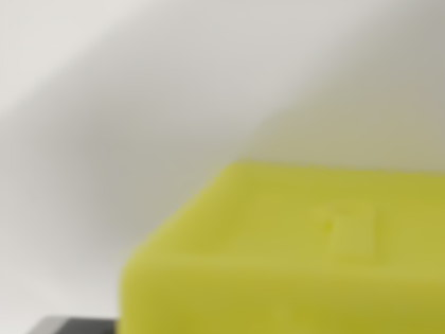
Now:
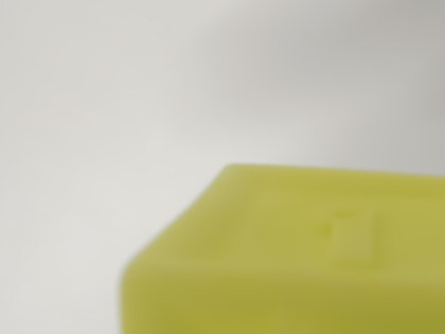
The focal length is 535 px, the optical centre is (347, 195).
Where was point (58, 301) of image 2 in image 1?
out of view
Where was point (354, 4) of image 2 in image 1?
out of view
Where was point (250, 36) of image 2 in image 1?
[126, 35]
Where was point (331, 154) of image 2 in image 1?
hidden
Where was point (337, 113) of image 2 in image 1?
hidden
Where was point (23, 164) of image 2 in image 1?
out of view
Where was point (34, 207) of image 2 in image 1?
out of view
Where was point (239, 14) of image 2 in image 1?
out of view
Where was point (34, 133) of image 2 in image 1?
out of view
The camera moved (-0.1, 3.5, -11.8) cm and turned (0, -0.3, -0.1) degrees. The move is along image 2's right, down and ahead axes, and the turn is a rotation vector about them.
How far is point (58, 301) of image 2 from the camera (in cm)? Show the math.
Match in image 1: out of view, so can't triangulate
Depth by eye ≈ 25.5 cm
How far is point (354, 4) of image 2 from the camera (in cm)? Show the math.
Match in image 1: out of view, so can't triangulate
Depth by eye ≈ 21.4 cm
